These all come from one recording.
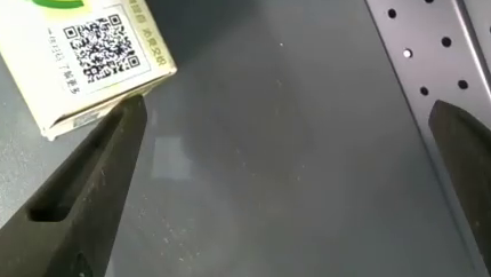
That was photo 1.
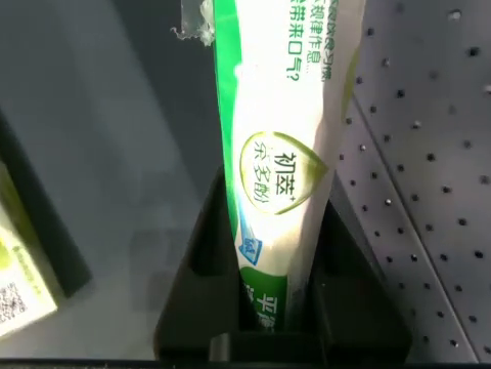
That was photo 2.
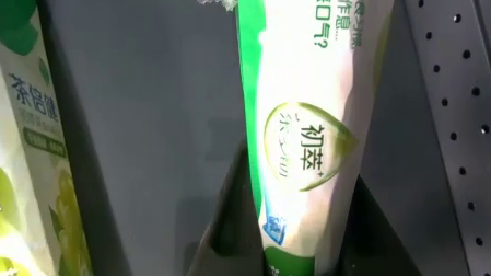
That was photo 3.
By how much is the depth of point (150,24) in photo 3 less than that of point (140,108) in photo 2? 3.6 centimeters.
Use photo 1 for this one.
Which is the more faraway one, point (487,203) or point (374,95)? Point (374,95).
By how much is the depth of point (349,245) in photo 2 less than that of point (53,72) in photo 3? 10.4 centimeters.
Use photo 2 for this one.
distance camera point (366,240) ~30.2 centimeters.
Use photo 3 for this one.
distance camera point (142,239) ~18.5 centimeters.
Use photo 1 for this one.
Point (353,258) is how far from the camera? ~21.0 centimeters.
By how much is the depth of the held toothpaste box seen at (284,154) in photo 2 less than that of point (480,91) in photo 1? 12.9 centimeters.
